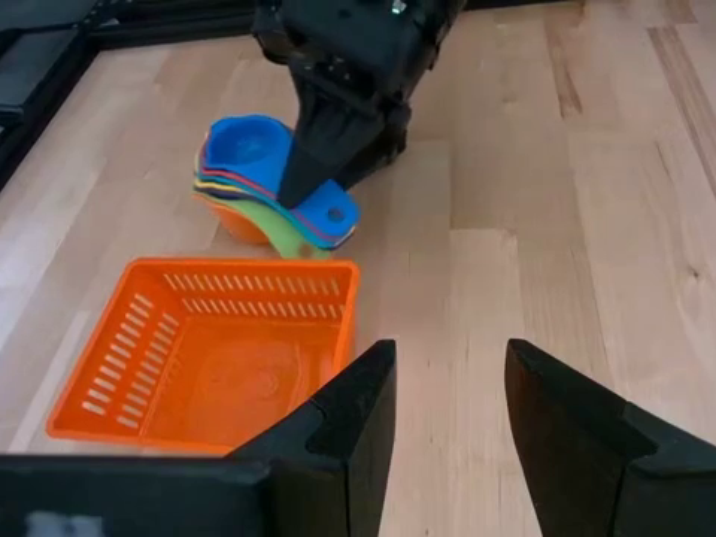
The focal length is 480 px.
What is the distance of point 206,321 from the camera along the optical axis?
0.349 metres

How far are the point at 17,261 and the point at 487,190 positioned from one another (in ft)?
1.294

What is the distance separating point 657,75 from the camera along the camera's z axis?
404 millimetres

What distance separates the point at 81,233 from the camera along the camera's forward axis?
1.432 feet

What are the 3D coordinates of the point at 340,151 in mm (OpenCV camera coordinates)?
(-9, -69, 287)

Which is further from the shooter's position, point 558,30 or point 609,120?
point 558,30

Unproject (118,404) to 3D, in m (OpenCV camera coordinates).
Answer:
(-0.141, 0.081, 0.300)

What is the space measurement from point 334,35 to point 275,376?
0.203 meters

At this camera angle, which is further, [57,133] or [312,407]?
[57,133]

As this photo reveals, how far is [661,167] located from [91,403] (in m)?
0.413

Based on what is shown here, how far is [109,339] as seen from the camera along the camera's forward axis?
298mm

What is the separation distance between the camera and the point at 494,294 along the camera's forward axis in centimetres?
31.5

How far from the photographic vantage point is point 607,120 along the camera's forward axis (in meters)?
0.384

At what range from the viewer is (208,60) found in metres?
0.563

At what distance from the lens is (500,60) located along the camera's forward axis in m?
0.459

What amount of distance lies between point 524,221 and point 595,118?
5.07 inches

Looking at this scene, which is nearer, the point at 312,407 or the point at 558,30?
the point at 312,407
